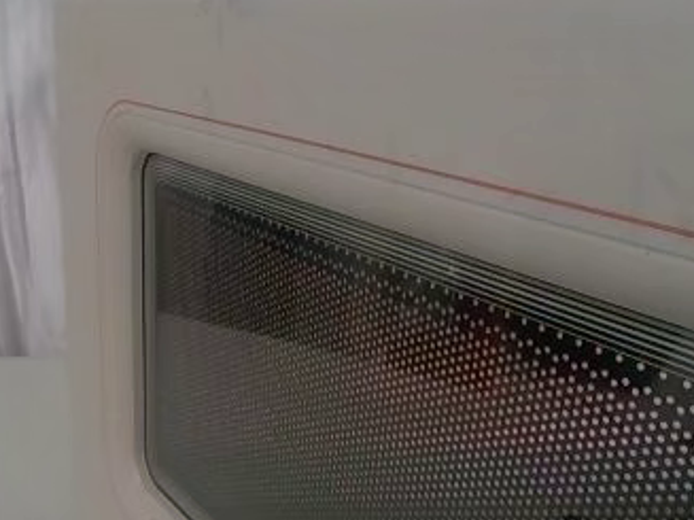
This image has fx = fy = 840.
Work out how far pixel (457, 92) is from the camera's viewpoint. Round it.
16 centimetres

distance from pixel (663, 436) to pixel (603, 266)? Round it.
3 centimetres

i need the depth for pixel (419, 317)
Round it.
18 centimetres

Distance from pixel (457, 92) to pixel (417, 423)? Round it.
7 centimetres

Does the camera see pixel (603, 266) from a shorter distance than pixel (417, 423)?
yes

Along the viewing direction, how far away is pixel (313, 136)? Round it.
20 centimetres

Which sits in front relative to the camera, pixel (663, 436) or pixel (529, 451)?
pixel (663, 436)

